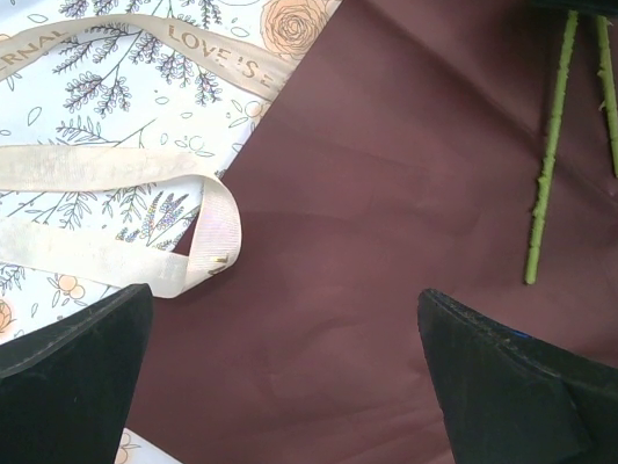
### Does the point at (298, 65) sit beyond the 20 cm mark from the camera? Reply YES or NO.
YES

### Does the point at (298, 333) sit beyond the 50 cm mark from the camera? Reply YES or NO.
NO

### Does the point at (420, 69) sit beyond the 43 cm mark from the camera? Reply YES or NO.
NO

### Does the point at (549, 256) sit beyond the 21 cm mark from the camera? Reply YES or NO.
YES

